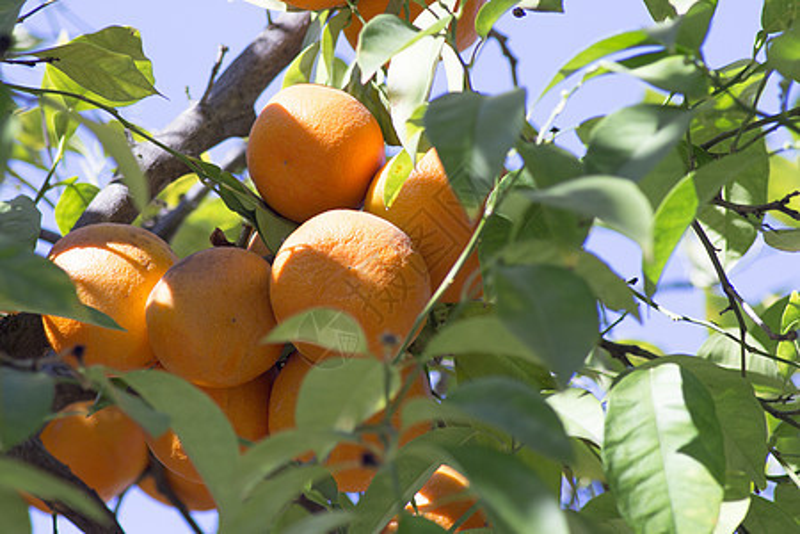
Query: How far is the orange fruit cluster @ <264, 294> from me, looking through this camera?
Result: I'd say 71.0 centimeters.
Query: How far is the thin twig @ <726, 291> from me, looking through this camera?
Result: I'd say 75.3 centimeters.
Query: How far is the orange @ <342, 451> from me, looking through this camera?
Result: I'd say 69.9 centimeters.
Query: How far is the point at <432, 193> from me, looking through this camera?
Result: I'd say 70.9 centimeters.
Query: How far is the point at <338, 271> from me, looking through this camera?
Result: I'd say 67.2 centimeters.
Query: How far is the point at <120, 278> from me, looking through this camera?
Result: I'd say 71.8 centimeters.
